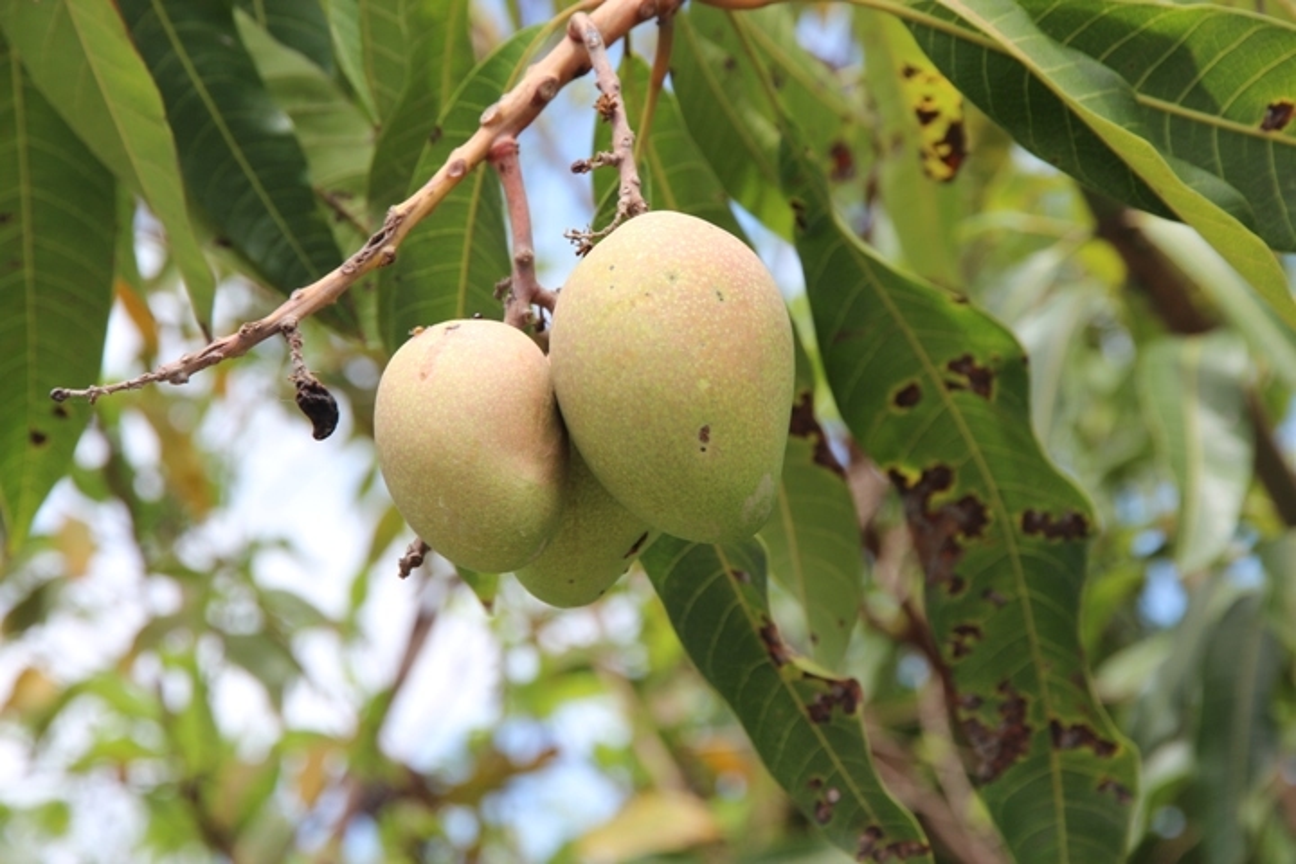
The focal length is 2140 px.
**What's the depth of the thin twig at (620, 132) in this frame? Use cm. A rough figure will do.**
Approx. 65 cm.

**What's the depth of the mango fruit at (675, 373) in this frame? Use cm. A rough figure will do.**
Approx. 61 cm.

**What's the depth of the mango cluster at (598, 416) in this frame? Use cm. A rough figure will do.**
Approx. 61 cm.

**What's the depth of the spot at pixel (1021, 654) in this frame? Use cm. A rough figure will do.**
Approx. 87 cm.

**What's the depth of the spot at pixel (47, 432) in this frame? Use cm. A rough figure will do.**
Approx. 89 cm.

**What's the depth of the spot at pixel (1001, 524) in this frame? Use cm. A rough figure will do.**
Approx. 86 cm.

